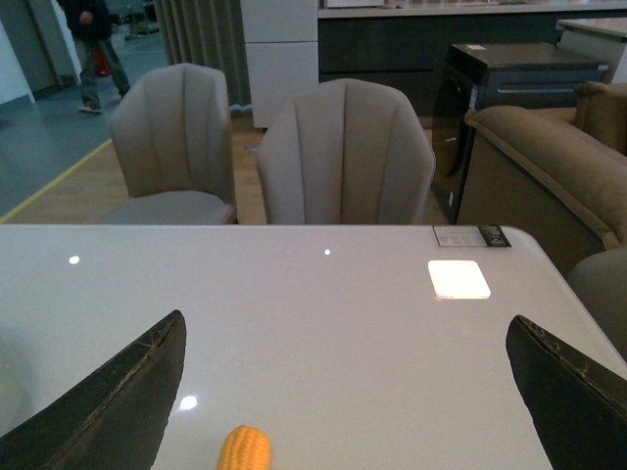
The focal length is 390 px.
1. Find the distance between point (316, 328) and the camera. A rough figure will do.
The depth is 59 centimeters.
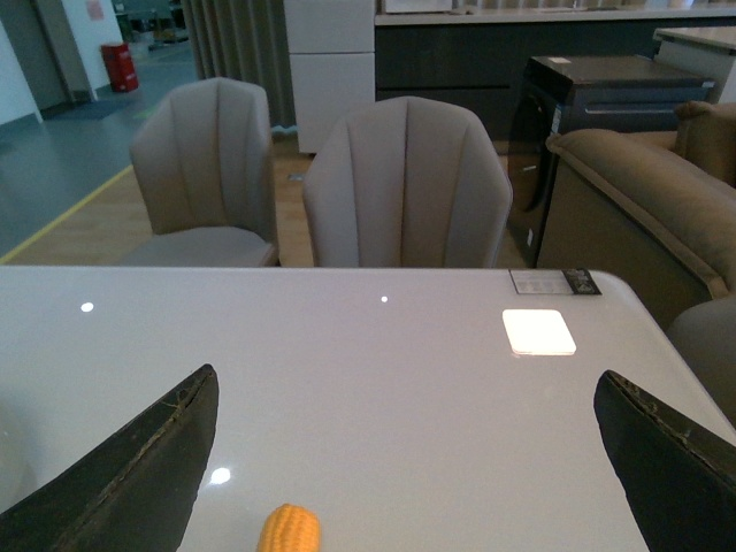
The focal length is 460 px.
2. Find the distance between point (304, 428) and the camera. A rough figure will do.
The depth is 53 centimeters.
